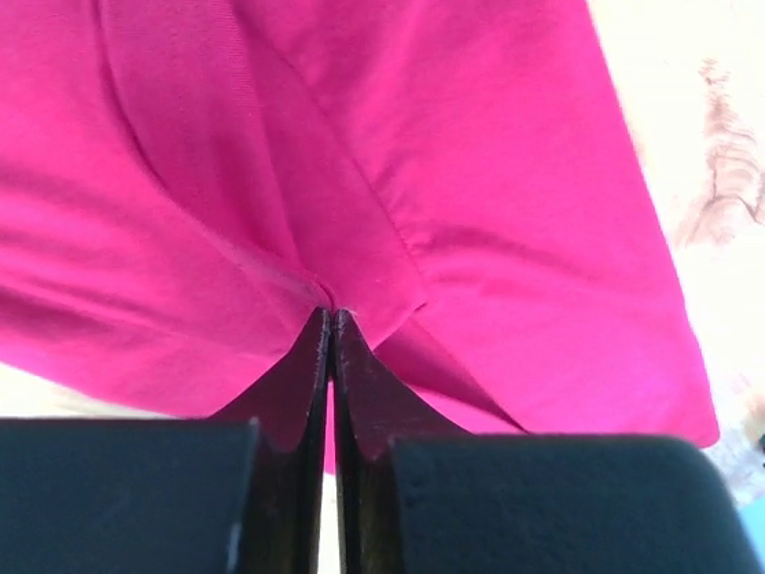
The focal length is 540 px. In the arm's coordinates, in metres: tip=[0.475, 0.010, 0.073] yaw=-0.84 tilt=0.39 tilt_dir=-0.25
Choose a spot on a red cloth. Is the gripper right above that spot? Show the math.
Red cloth: pixel (175, 133)
Where the gripper would land: (287, 227)
Offset right in the image ≈ -0.031 m
Offset up in the image ≈ 0.037 m
Image right, in the arm's axes = (cos(yaw), sin(yaw)) = (cos(-0.84), sin(-0.84)) = (0.667, -0.745)
Image up, in the arm's axes = (-sin(yaw), cos(yaw)) = (0.745, 0.667)
Move = offset right × image right + offset up × image up = -0.031 × (0.667, -0.745) + 0.037 × (0.745, 0.667) = (0.007, 0.048) m
Goal = tip + move = (0.475, 0.010) + (0.007, 0.048) = (0.482, 0.058) m
Distance to move = √(0.007² + 0.048²) = 0.049 m
Lined up (within 0.02 m)? 0.049 ≥ 0.02, so no
